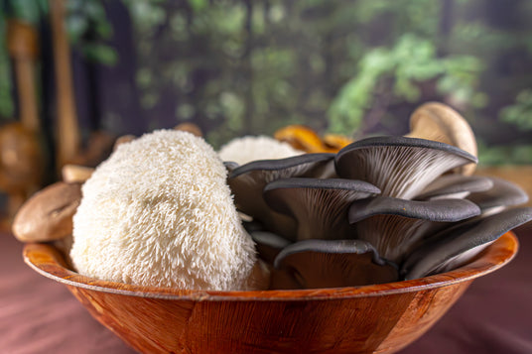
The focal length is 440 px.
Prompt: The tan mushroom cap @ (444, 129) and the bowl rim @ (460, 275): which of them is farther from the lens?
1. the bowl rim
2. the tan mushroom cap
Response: 2

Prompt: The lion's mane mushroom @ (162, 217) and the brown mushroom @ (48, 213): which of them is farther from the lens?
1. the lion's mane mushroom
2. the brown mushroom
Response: 2

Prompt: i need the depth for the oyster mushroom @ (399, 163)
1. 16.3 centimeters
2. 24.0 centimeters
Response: 2

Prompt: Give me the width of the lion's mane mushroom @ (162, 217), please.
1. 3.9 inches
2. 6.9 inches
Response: 1

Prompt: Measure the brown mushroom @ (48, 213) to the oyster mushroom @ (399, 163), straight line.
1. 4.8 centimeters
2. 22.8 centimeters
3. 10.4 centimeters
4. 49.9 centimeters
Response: 2

